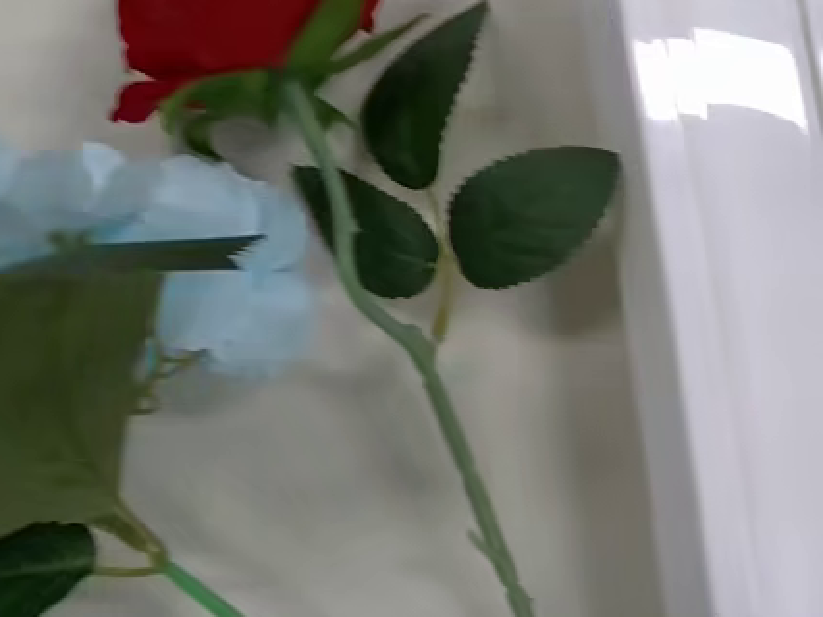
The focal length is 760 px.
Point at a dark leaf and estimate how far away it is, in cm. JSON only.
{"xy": [515, 220], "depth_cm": 20.1}
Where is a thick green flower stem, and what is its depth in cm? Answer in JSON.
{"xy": [423, 353], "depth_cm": 23.1}
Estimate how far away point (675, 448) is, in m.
0.20
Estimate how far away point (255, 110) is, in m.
0.23
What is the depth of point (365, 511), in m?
0.23
